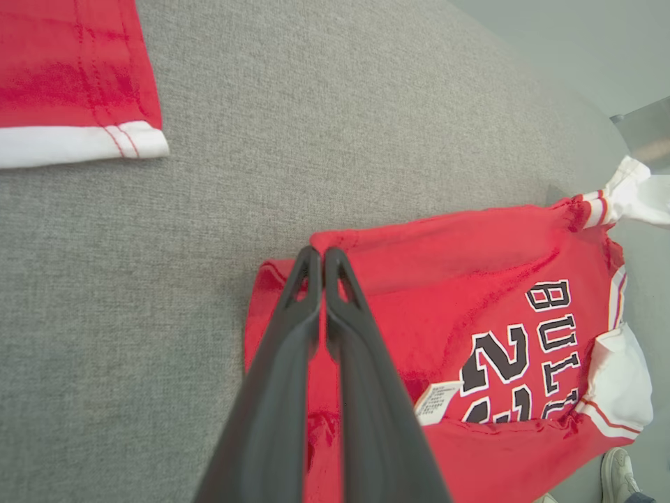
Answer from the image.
Operator: Which is at a greater distance from the camera, point (366, 178) or point (15, 303)?
Robot: point (366, 178)
Operator: How much further from the camera does point (440, 367) appear to be than point (360, 233) in inches? Leave out the unit.
Robot: 1.3
Operator: Work out how far point (393, 237) is from the camera's viewpoint. I need it in inches. Leave out the unit.
Robot: 7.5
Operator: depth of point (289, 230)
I need it in inches. Leave out the unit.
Robot: 6.7
Operator: How far off is point (502, 344) from whoever took this picture in inches? Leave out the unit.
Robot: 9.9
Operator: How far is point (360, 233) to point (393, 237) in inches? Leave out the unit.
Robot: 0.9
